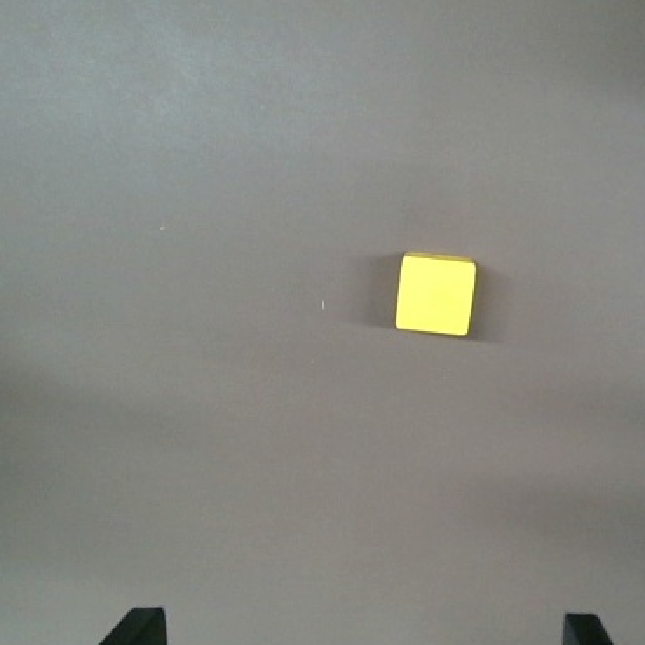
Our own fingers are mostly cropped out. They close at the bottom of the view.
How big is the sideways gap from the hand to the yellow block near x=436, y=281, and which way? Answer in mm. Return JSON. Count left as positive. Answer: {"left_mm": -28}
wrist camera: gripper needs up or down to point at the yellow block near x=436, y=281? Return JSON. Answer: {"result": "up"}
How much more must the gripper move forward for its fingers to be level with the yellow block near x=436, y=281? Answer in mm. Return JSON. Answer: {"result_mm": 304}
